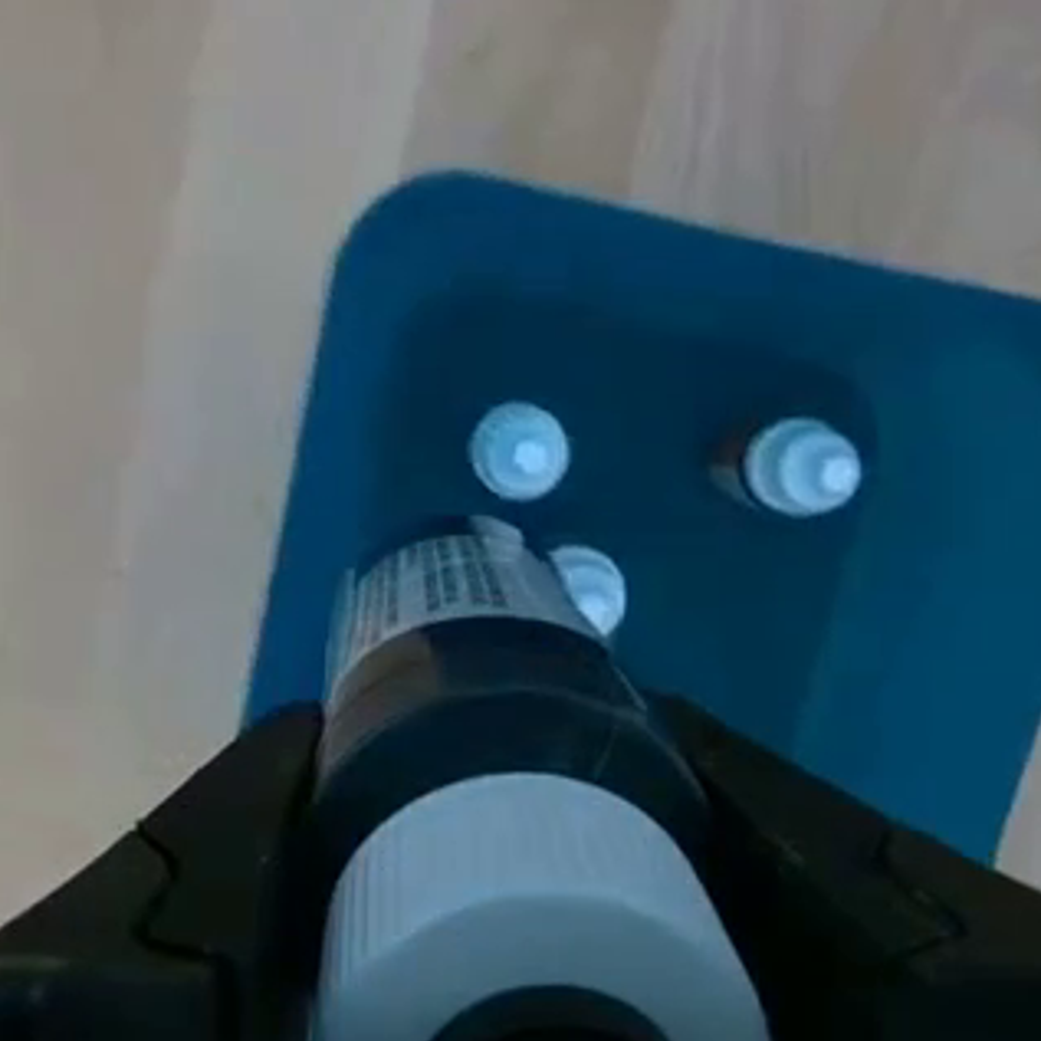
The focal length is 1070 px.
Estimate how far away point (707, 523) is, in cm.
23.6
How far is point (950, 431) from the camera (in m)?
0.230
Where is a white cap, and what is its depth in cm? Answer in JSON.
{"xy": [523, 444], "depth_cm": 22.2}
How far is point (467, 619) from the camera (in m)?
0.101
